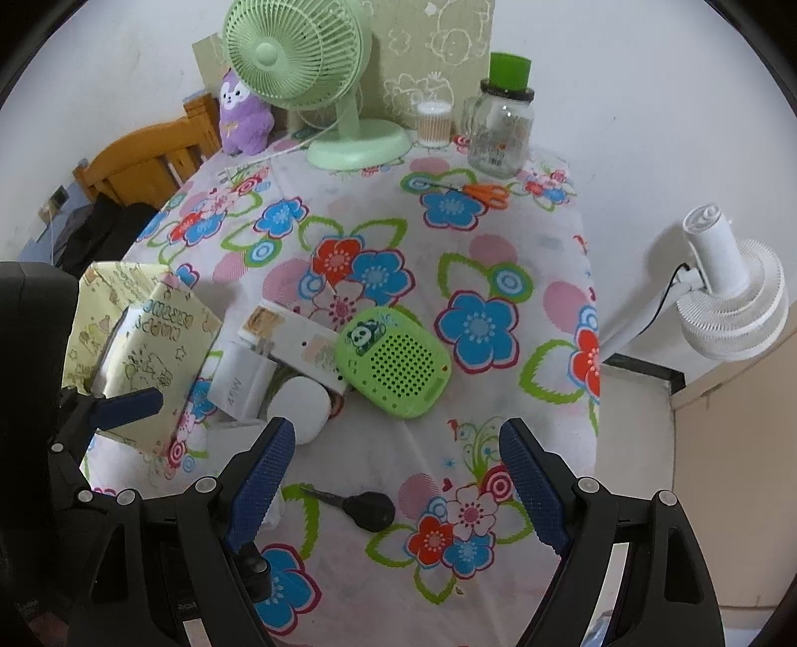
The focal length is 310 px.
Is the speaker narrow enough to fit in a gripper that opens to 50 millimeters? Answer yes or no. no
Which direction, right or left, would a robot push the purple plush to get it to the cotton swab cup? right
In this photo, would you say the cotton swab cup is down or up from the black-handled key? up
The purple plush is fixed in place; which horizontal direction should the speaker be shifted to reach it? left
